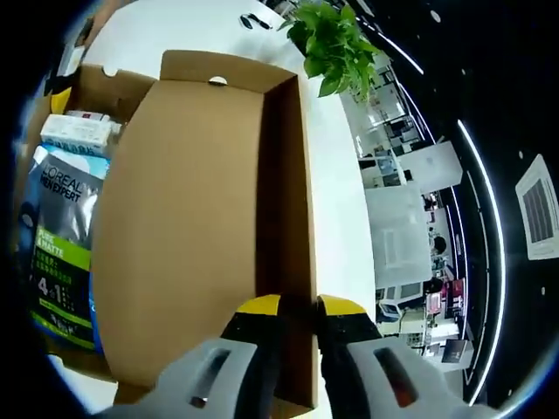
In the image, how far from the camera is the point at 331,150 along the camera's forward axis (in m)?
0.605

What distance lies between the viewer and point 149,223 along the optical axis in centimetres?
10.8

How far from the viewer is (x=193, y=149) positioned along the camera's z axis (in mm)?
137

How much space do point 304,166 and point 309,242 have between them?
0.056 meters

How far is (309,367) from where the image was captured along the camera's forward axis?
3.45 inches

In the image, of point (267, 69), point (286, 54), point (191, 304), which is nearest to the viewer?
point (191, 304)

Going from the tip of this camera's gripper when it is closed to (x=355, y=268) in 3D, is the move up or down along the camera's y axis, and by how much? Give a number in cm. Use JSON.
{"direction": "down", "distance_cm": 12.3}

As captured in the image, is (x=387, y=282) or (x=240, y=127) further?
(x=387, y=282)

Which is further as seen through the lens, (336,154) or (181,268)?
(336,154)

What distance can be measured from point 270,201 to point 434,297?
316.4 centimetres

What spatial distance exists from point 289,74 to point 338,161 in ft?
1.610

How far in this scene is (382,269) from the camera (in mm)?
718

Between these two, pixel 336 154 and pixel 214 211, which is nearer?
pixel 214 211

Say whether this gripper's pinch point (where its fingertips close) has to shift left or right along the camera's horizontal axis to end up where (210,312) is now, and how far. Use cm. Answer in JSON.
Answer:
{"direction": "left", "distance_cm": 7.2}

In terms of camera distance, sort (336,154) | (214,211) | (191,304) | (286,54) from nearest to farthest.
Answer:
(191,304) → (214,211) → (286,54) → (336,154)

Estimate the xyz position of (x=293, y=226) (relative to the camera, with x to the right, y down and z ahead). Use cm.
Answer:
(0.0, 1.0, 13.1)

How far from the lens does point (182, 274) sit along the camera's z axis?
11.0cm

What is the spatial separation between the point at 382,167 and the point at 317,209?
144.48 inches

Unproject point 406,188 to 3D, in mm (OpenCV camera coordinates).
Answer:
(547, -113, 757)

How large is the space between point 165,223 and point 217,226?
43mm

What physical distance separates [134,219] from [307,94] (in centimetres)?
70.2

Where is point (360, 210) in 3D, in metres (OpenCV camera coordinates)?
(0.259, -0.006, 0.670)

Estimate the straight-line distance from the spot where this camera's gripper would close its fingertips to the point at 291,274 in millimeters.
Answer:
18

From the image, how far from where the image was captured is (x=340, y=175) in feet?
1.995

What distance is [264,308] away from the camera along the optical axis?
0.283ft

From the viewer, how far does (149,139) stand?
119 millimetres

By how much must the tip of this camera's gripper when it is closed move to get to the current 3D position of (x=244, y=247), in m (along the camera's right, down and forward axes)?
(-0.048, -0.028, 0.009)
